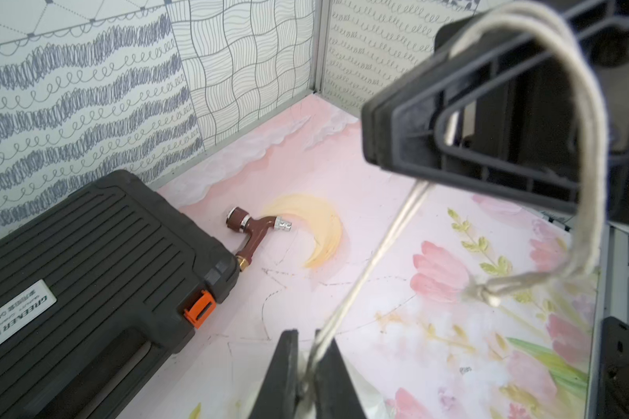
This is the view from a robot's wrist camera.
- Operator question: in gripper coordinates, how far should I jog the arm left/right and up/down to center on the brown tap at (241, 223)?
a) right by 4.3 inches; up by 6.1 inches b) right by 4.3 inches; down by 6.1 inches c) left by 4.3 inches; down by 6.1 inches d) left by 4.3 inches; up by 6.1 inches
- c)
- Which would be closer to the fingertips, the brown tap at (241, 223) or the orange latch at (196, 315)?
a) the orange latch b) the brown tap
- a)
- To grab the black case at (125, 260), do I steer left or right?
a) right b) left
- b)
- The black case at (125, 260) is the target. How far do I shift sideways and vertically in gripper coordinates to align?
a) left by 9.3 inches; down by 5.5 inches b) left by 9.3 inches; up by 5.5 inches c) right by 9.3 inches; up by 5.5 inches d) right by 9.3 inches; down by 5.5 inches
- a)
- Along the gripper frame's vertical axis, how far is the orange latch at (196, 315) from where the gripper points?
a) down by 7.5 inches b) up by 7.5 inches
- a)
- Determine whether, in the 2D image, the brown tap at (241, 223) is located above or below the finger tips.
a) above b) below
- a)
